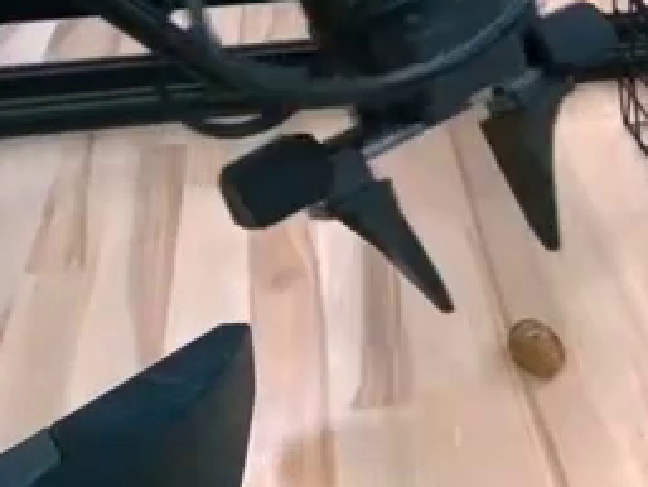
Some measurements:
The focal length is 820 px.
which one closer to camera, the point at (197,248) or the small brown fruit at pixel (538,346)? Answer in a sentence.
Of the point at (197,248) and the small brown fruit at pixel (538,346), the shallower in depth is the small brown fruit at pixel (538,346).

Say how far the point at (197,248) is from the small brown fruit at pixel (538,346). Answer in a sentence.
The point at (197,248) and the small brown fruit at pixel (538,346) sit about 21.7 centimeters from each other.

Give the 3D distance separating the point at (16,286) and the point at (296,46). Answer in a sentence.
The segment joining the point at (16,286) and the point at (296,46) has a length of 28.4 centimeters.

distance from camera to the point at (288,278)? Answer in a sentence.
The point at (288,278) is at a depth of 48.6 centimeters.

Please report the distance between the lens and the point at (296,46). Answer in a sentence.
The z-distance from the camera to the point at (296,46) is 65.8 centimeters.

